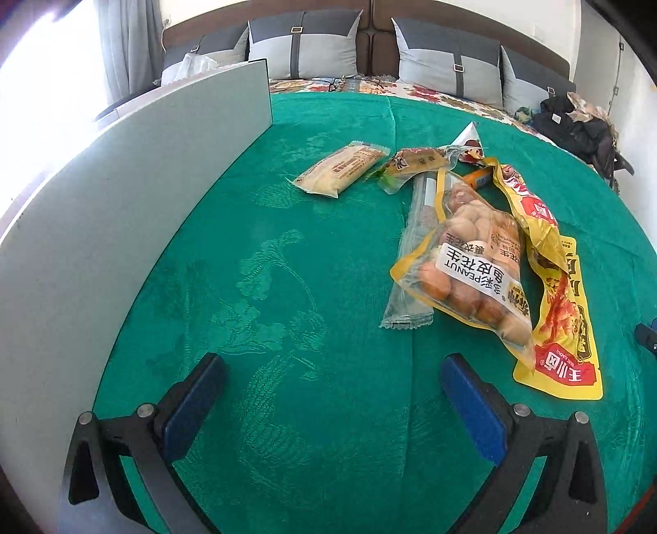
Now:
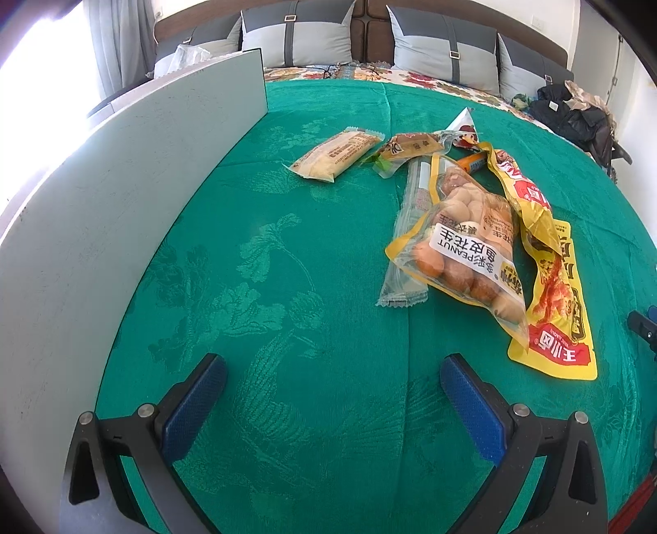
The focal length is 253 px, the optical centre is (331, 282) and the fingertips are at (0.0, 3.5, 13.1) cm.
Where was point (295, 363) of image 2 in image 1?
[294, 385]
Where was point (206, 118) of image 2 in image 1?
[210, 128]
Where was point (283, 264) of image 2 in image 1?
[284, 282]
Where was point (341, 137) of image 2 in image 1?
[345, 151]
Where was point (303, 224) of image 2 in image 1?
[305, 240]
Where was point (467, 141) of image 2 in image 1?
[472, 156]
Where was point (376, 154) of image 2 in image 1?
[381, 169]
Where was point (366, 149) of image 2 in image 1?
[371, 164]
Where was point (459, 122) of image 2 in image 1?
[465, 136]
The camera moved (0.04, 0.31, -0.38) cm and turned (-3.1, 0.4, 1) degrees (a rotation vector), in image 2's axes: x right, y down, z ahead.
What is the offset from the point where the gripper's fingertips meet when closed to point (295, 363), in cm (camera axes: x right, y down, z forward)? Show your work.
Same point in image 1: (294, 385)
Lens distortion: small
Corrected for the turn = (294, 385) rotated by (3.1, -0.4, -1) degrees = (295, 370)
Parallax in y = 370 - 363 = 7 px, too small to triangulate
Estimated depth ≈ 11.0 cm
Right of the camera ≈ -1.7 cm
Down from the camera ≈ 3.7 cm
From the fingertips = (right, down, depth) - fingertips = (-1.7, 3.7, 11.0) - (0.0, 3.5, 13.1) = (-1.7, 0.2, -2.1) cm
Would the fingertips close on that exact spot? yes
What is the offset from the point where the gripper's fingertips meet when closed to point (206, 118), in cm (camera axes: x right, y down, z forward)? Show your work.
Same point in image 1: (210, 128)
Lens distortion: too large to triangulate
Estimated depth ≈ 16.2 cm
Right of the camera ≈ -10.6 cm
Down from the camera ≈ -13.9 cm
From the fingertips = (right, down, depth) - fingertips = (-10.6, -13.9, 16.2) - (0.0, 3.5, 13.1) = (-10.6, -17.4, 3.1) cm
Would the fingertips close on that exact spot? no
